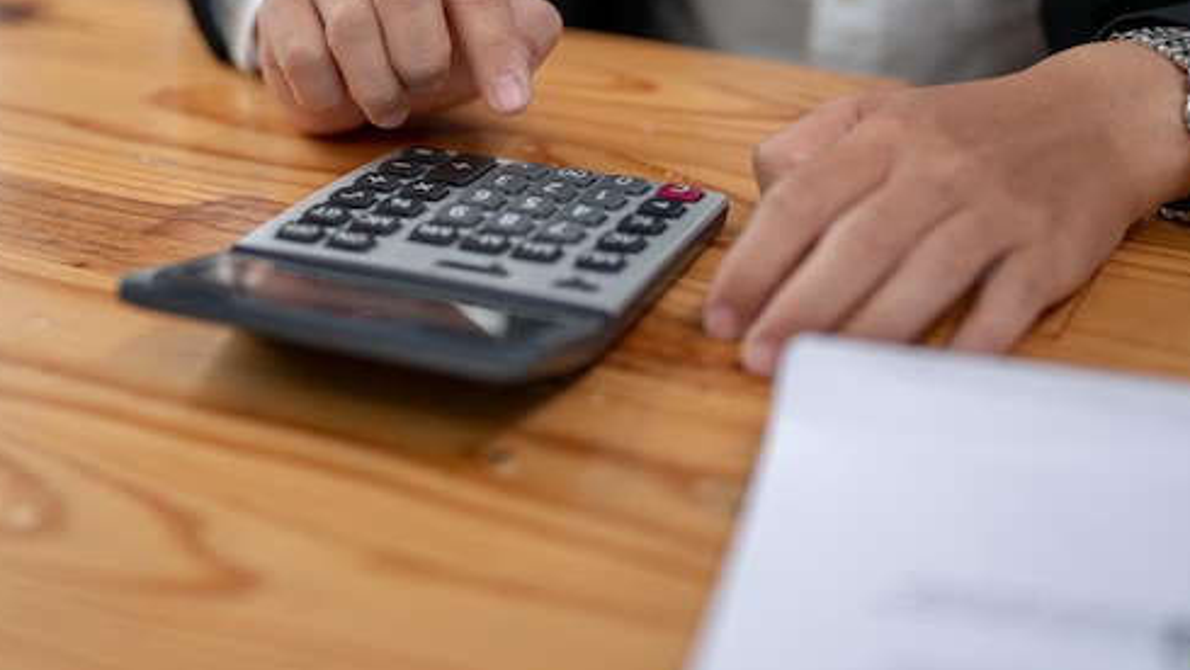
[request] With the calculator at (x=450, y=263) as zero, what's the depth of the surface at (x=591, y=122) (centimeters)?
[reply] 20 centimeters farther.
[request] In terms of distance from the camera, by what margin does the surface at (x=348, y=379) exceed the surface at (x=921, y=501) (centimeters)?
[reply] About 9 centimeters further away.
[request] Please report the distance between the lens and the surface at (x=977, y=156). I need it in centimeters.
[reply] It's about 70 centimeters away.
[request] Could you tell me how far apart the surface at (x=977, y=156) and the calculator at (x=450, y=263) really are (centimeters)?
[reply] I get 15 centimeters.
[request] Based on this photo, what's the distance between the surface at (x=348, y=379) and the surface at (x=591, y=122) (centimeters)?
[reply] Around 25 centimeters.
